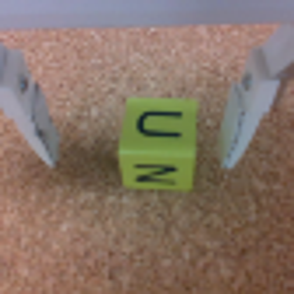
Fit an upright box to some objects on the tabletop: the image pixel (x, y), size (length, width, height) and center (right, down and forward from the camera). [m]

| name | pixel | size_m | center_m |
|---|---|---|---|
| green letter cube | [159, 134] | [0.035, 0.035, 0.035] | [0.006, 0.000, 0.187] |

